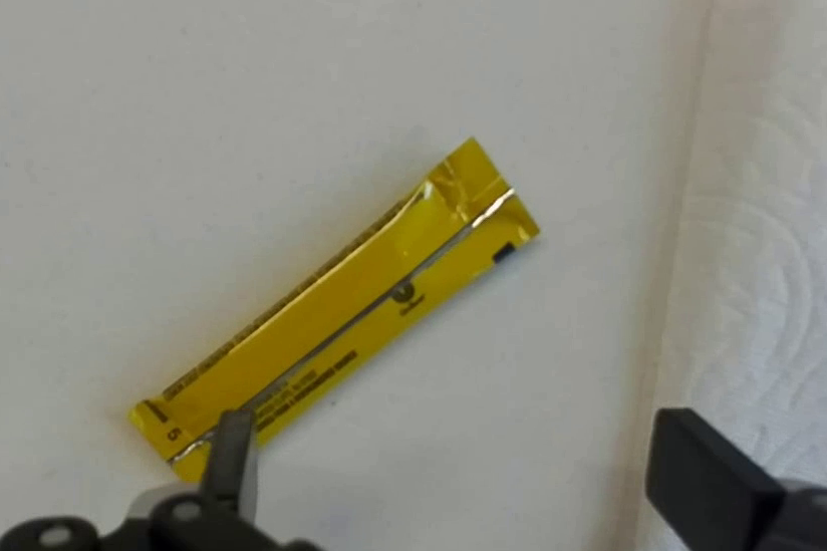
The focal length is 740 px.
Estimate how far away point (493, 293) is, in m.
0.185
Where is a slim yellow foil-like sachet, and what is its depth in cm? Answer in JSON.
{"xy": [459, 224], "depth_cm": 17.6}
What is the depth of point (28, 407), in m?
0.181
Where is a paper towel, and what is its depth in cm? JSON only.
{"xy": [807, 357], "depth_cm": 18.8}
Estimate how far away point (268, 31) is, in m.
0.169
